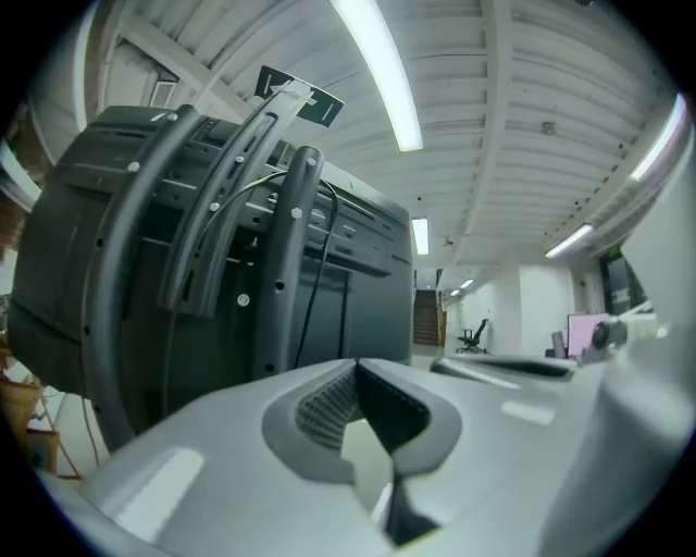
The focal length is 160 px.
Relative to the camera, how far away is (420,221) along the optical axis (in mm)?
1943

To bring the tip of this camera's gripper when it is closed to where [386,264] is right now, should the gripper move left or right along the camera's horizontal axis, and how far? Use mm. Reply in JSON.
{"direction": "right", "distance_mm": 65}

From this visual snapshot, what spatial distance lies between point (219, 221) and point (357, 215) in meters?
0.23

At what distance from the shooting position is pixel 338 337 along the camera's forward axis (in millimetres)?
336

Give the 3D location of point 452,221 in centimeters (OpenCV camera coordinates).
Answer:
(166.1, -93.8, 235.8)

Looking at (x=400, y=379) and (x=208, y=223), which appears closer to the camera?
(x=400, y=379)

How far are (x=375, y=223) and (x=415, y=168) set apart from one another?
5.817 ft

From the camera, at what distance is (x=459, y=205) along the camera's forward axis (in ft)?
6.46

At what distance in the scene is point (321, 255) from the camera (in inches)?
10.20

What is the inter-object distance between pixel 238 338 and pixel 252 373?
0.09 m

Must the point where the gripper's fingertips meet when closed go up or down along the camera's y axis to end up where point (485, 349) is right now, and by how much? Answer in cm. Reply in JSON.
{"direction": "down", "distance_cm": 209.3}

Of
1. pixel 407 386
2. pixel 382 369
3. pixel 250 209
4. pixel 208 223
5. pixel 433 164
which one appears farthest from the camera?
pixel 433 164

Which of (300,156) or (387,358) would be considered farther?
(387,358)

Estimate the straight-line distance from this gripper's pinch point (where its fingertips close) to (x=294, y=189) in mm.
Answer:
204

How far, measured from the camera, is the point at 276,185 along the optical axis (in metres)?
0.22

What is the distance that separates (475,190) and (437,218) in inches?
32.33

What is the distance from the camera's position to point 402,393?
2.57 inches

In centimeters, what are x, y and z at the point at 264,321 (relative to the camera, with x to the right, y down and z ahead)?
(-9.1, 4.5, 15.7)

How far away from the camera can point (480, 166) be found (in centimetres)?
124.8

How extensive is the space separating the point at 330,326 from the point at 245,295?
17.5 centimetres

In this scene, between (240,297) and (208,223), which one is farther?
(240,297)

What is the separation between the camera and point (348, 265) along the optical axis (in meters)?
0.30

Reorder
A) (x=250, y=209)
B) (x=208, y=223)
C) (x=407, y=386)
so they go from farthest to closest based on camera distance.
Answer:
(x=250, y=209), (x=208, y=223), (x=407, y=386)

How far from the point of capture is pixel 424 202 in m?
2.10

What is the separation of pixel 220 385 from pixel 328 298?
247 millimetres

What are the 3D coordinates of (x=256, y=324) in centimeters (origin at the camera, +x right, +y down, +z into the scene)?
(-10.1, 4.9, 15.7)

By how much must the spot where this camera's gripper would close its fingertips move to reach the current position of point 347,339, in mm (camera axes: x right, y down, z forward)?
(-17, 82, 237)
